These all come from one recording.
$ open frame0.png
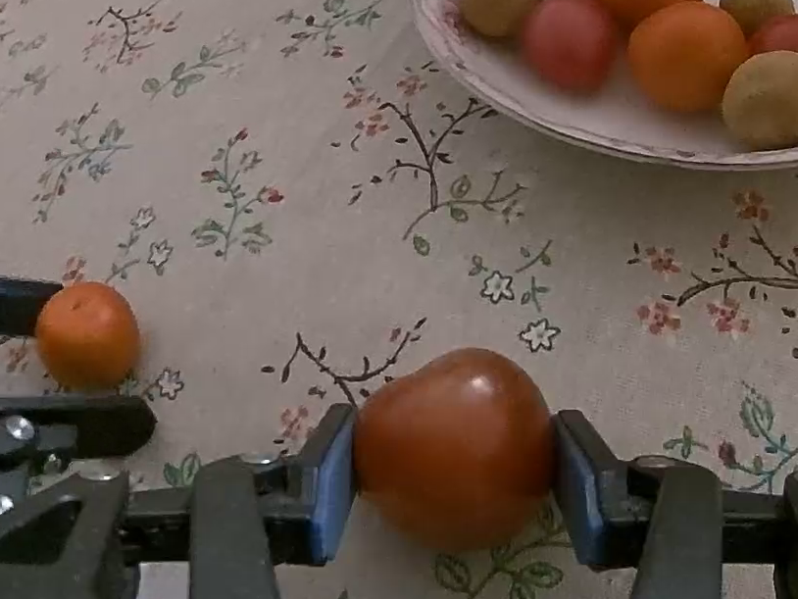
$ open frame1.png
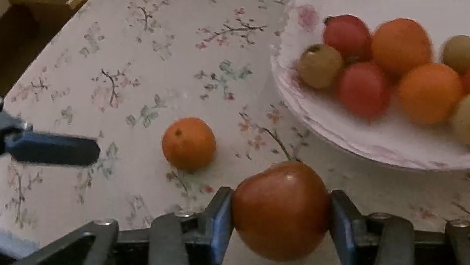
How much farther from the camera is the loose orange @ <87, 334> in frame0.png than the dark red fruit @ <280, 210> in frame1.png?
5.7 cm
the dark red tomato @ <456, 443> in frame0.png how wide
around 3.8 cm
